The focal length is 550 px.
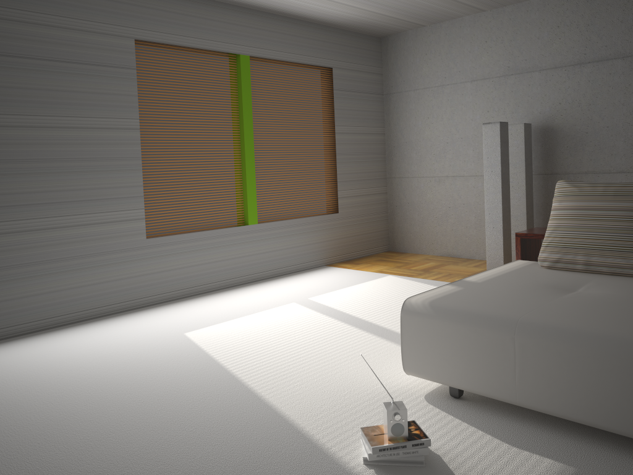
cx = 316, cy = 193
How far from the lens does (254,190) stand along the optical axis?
20.7 ft

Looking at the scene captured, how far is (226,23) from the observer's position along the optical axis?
6018 mm

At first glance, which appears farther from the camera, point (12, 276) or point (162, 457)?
point (12, 276)

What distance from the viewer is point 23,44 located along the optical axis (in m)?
4.55

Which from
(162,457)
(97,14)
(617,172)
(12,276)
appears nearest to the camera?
(162,457)

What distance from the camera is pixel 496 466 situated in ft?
7.57

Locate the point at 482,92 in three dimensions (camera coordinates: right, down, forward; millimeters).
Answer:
(2104, -1283, 6927)

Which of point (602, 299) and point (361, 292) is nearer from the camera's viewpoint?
point (602, 299)

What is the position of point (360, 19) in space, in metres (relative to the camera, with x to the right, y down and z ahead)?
(0.56, -2.22, 6.95)

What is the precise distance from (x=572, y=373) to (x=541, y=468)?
1.42 ft

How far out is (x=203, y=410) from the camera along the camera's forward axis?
2.97m

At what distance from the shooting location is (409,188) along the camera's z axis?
25.6 feet

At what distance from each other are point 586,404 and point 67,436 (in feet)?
8.12

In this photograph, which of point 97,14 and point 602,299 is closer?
point 602,299

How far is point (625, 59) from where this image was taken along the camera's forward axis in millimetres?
5774

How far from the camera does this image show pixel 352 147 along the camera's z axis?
296 inches

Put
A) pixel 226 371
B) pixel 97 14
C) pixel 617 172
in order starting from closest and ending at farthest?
pixel 226 371, pixel 97 14, pixel 617 172

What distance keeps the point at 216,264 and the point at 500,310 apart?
373 cm

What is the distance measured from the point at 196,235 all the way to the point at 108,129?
1.40m

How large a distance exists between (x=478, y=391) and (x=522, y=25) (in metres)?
5.07

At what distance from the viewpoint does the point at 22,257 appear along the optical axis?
14.9 feet

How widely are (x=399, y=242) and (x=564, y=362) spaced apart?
5.53 meters

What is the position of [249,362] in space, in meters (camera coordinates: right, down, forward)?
(-0.45, 1.14, 3.69)
